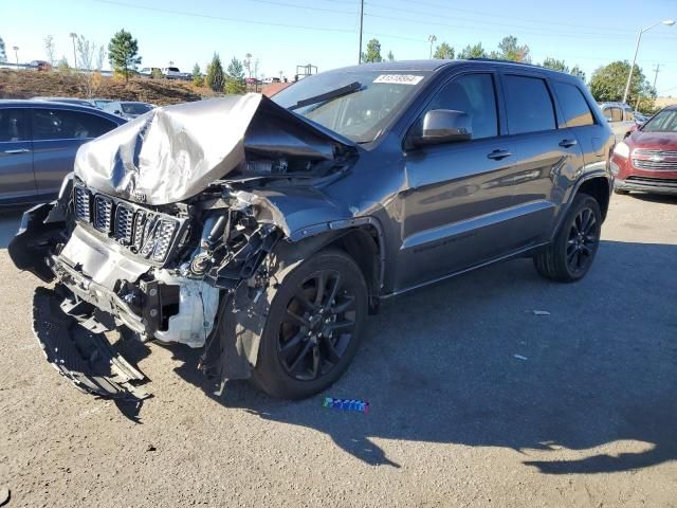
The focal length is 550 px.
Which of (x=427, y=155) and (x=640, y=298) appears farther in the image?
(x=640, y=298)

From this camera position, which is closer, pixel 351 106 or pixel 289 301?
pixel 289 301

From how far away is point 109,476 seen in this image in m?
2.62

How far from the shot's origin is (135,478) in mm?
2617

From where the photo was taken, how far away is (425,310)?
477 centimetres

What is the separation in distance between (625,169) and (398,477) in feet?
33.0

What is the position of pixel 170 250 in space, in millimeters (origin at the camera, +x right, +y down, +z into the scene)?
(-893, -20, 2926)

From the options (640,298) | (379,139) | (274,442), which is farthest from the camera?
(640,298)

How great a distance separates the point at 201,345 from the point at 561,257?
384cm

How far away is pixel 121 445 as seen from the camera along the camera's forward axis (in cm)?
285

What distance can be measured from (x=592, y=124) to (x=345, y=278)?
3.72 meters

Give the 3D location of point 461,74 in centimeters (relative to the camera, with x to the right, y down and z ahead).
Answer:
(93, -136, 416)

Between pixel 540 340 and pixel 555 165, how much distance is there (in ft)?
5.50

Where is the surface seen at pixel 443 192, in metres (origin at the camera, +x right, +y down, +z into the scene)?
(0.74, -0.44, 3.88)

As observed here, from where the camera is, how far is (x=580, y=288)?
555 centimetres

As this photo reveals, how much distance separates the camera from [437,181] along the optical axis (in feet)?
12.5

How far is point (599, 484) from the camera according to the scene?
2.74 metres

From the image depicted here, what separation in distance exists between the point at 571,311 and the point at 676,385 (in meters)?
1.29

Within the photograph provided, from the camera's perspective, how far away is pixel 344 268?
3312 mm

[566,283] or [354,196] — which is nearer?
[354,196]

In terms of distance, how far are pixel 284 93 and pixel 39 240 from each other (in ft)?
7.42

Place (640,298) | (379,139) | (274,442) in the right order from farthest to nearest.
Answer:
(640,298) → (379,139) → (274,442)
